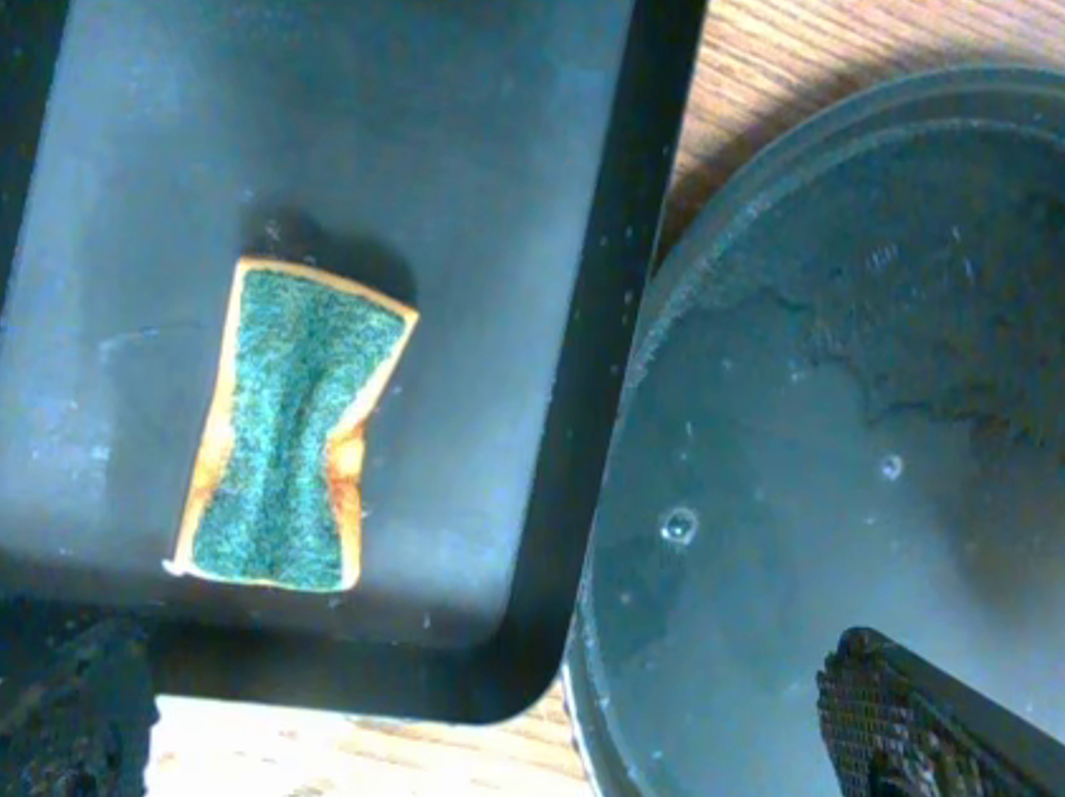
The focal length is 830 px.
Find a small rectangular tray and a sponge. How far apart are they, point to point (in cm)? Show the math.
Small rectangular tray: at (335, 97), depth ≈ 25.8 cm
Sponge: at (289, 428), depth ≈ 23.5 cm
Gap across the image ≈ 10.3 cm
Depth gap = 25.8 − 23.5 = 2.3 cm
Total distance = √(gap across the image² + depth gap²) = √(10.3² + 2.3²) = 10.6 cm
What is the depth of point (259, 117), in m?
0.25
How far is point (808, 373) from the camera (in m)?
0.30
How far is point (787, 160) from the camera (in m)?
0.29
